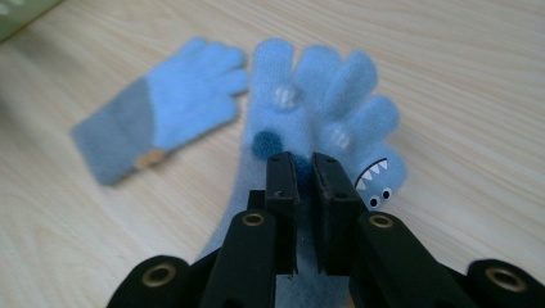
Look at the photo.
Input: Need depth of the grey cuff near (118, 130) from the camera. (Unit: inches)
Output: 7.6
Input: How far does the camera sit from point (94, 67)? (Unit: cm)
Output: 24.1
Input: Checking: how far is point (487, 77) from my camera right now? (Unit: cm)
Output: 19.3
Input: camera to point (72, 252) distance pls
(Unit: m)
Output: 0.178
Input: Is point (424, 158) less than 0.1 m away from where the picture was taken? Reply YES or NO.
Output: NO.
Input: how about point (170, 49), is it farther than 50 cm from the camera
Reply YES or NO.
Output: NO.
